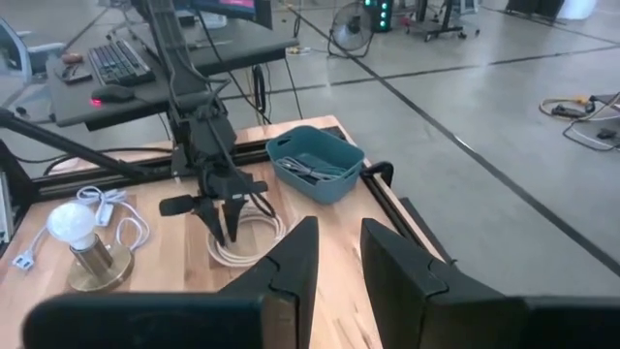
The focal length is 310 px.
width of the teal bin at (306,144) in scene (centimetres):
22.3
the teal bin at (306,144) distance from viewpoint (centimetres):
78.8
